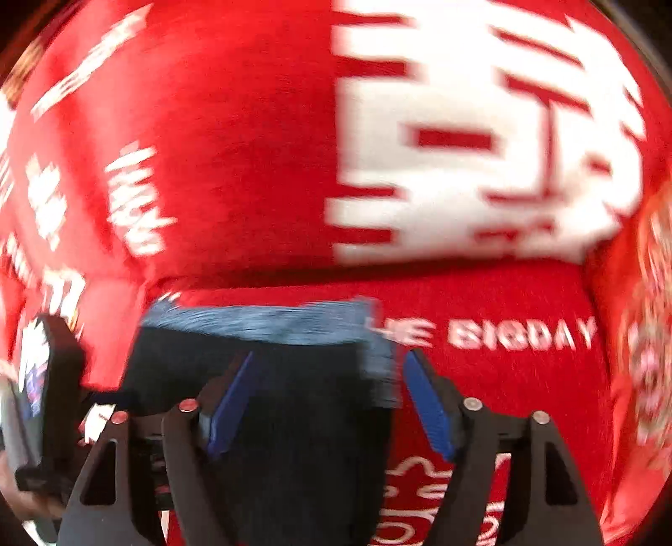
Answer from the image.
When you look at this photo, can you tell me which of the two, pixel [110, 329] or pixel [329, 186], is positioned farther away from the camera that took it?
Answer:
pixel [110, 329]
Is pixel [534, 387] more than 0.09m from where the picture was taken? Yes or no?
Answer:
Yes.
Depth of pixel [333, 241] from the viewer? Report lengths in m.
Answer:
0.250
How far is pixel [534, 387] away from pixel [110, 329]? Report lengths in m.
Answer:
0.621
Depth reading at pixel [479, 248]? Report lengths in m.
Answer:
0.231
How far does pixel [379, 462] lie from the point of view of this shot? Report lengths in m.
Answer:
0.163
